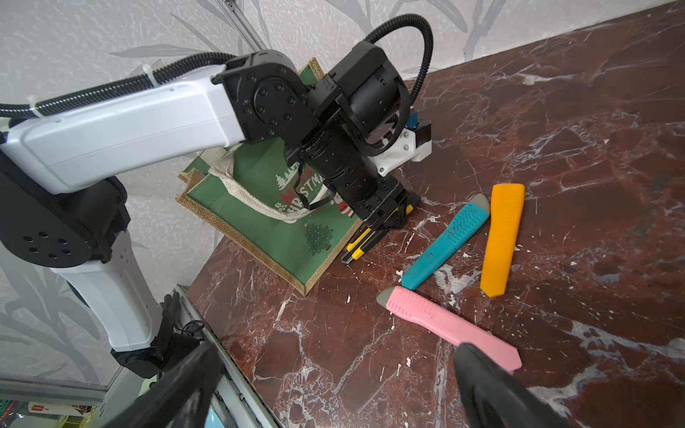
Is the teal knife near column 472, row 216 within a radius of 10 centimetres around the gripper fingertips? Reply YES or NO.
NO
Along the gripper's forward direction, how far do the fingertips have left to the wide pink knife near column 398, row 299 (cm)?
17.3 centimetres
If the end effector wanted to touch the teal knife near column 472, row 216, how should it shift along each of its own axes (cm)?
18.0 centimetres right, 5.5 centimetres down, 22.3 centimetres forward
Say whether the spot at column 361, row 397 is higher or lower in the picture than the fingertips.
lower
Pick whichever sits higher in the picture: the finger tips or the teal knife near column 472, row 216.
the teal knife near column 472, row 216
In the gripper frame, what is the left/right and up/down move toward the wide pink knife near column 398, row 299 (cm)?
8.1 centimetres right, 14.3 centimetres down
